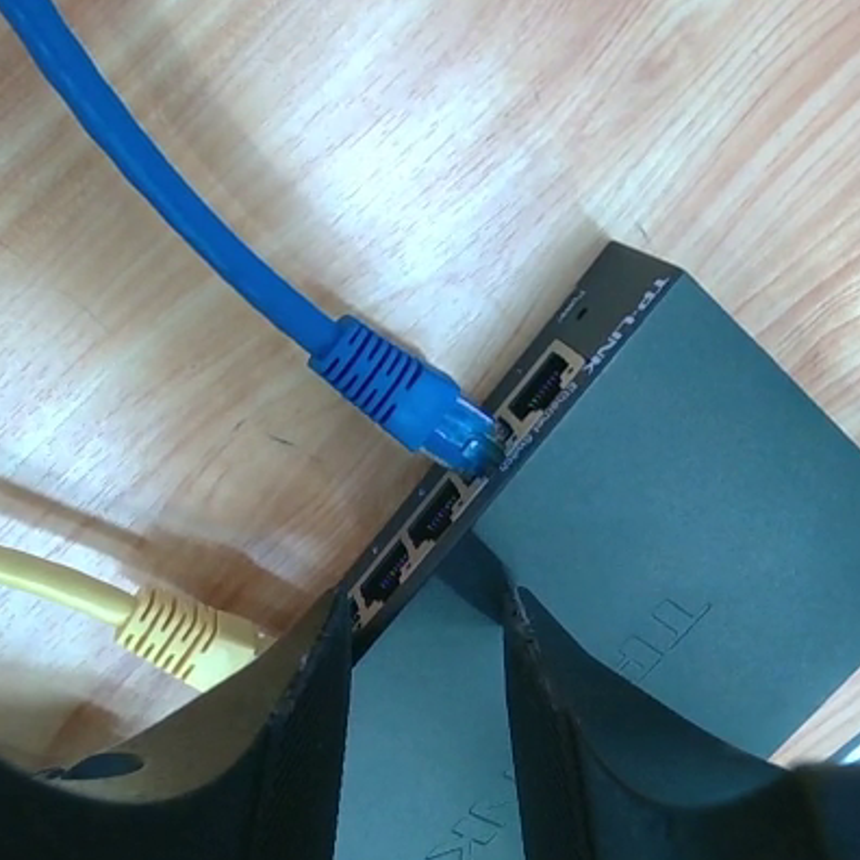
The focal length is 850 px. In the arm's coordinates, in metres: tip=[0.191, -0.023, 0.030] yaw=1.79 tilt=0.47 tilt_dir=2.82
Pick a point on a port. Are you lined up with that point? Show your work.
Port: pixel (435, 520)
Spot straight below the gripper: (427, 621)
Error right in the image ≈ 0.004 m
Error up in the image ≈ 0.015 m
Image right, in the arm's axes = (cos(yaw), sin(yaw)) = (cos(1.79), sin(1.79)) = (-0.217, 0.976)
Image up, in the arm's axes = (-sin(yaw), cos(yaw)) = (-0.976, -0.217)
Move = error right × image right + error up × image up = 0.004 × (-0.217, 0.976) + 0.015 × (-0.976, -0.217) = (-0.016, 0.001) m
Goal = tip + move = (0.191, -0.023) + (-0.016, 0.001) = (0.175, -0.022) m
Distance to move = √((-0.016)² + 0.001²) = 0.016 m
Lined up (within 0.02 m)? 0.016 < 0.02, so yes
